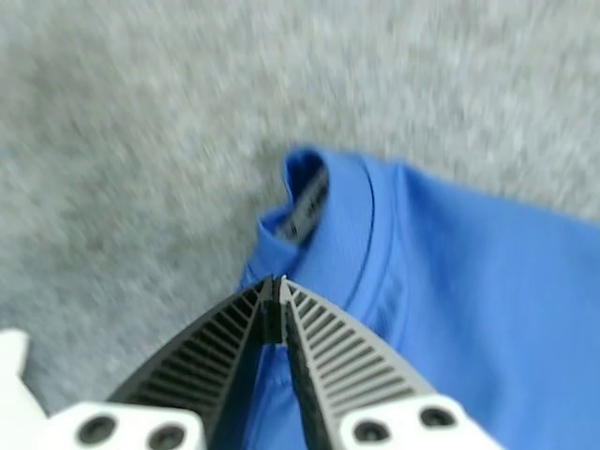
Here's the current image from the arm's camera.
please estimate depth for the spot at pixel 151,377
I'd say 8.8cm.

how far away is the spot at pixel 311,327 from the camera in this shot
Its depth is about 10.6cm.

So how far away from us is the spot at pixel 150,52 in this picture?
I'd say 16.1cm.

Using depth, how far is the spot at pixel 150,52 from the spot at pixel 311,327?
Roughly 12.0cm.

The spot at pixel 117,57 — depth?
The depth is 16.1cm.

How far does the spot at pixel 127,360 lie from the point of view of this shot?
That's 15.0cm.

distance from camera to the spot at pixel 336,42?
Roughly 15.8cm from the viewpoint.

